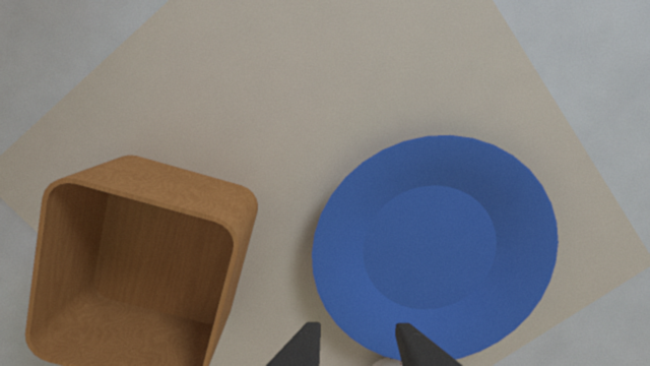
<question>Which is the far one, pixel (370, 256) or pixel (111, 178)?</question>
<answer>Pixel (370, 256)</answer>
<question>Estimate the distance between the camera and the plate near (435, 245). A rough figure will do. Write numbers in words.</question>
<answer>Thirty-two centimetres</answer>
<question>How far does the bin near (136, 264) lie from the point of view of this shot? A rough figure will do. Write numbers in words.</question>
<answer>Thirty-two centimetres</answer>
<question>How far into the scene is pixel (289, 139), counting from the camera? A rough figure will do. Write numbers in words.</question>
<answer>Thirty centimetres</answer>
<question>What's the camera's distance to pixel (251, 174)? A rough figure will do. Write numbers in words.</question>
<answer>Thirty centimetres</answer>
